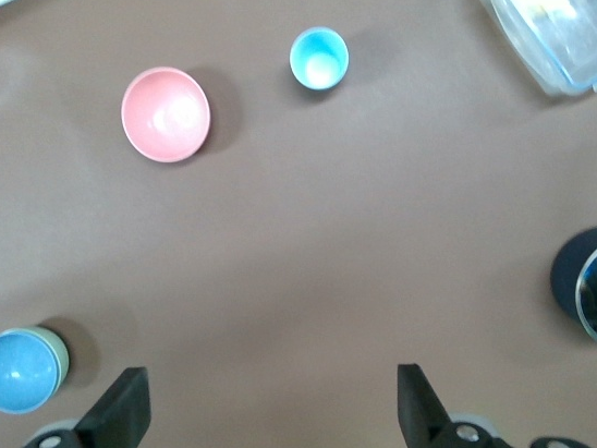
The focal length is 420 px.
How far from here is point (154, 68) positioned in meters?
0.659

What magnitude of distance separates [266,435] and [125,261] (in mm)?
385

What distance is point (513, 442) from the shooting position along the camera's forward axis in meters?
0.681

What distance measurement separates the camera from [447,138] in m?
0.620

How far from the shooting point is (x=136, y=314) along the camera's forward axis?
0.729 metres

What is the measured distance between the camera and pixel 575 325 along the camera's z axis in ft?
2.098

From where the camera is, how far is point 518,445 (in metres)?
0.680

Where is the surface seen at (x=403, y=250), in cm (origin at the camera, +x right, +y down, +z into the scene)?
(16.3, 4.0, 65.4)

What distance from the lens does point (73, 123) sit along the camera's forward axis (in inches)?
27.16

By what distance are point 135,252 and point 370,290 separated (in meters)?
0.395

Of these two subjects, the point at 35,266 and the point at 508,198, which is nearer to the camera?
the point at 508,198

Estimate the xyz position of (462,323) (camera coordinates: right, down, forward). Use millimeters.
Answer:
(258, 156, 660)

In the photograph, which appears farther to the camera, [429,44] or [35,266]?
[35,266]

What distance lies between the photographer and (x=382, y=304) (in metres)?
0.671

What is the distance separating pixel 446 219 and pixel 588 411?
1.251ft

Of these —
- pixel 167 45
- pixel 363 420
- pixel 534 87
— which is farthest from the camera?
pixel 363 420

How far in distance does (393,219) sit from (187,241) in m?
0.334

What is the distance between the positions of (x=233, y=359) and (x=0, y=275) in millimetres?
443

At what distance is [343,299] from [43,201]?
21.03 inches

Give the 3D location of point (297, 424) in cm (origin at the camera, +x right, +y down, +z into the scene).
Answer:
(-0.1, 34.2, 72.2)

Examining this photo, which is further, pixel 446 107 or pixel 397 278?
pixel 397 278

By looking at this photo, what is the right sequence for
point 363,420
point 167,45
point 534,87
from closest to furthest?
point 534,87
point 167,45
point 363,420

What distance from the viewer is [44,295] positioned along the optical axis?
0.745 meters
